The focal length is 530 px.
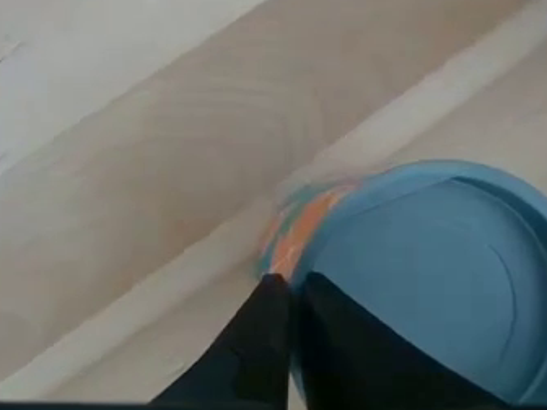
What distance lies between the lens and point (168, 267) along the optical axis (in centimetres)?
14.8

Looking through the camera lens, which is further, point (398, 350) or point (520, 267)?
point (520, 267)

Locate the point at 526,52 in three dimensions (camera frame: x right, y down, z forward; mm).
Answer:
(82, -49, 175)

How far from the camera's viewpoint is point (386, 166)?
0.163 metres

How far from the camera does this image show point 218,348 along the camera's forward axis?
0.072 meters

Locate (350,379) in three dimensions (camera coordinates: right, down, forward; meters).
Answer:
(0.010, 0.023, 0.069)

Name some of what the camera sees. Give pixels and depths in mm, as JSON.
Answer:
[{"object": "upright grey-topped can", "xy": [456, 303], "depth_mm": 126}]

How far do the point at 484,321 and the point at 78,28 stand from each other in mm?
129

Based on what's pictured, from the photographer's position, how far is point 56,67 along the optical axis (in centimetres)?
14.1

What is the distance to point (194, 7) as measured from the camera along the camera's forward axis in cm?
14.9

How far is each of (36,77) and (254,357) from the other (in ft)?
0.356

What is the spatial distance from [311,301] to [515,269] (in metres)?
0.062

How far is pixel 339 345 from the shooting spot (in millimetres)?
75

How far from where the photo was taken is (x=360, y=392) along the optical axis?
0.065m

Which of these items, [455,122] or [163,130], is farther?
[455,122]

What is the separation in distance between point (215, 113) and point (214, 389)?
0.103 m

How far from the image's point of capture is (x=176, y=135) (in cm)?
14.9

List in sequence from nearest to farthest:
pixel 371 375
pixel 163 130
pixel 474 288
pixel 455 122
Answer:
pixel 371 375
pixel 474 288
pixel 163 130
pixel 455 122
